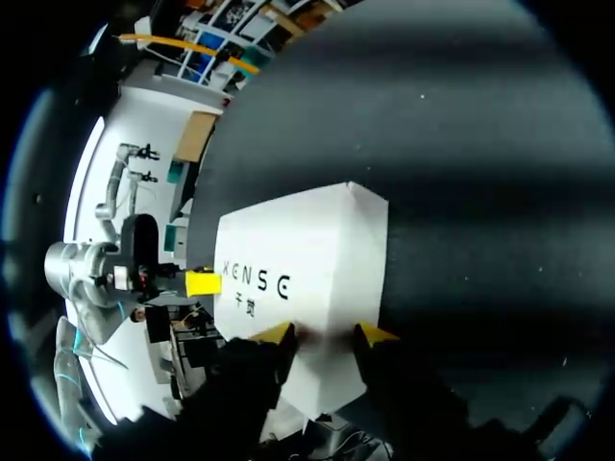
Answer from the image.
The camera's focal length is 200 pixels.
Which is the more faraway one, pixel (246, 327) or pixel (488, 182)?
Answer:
pixel (246, 327)
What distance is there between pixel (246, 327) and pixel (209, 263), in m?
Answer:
0.283 meters
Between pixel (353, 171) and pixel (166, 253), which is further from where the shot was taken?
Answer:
pixel (166, 253)
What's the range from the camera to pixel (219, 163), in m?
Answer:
0.441 meters
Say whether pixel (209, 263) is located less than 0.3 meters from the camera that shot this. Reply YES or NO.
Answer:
NO
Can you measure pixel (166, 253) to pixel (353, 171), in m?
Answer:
3.063 meters
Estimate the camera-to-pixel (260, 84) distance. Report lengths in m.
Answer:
0.373 meters
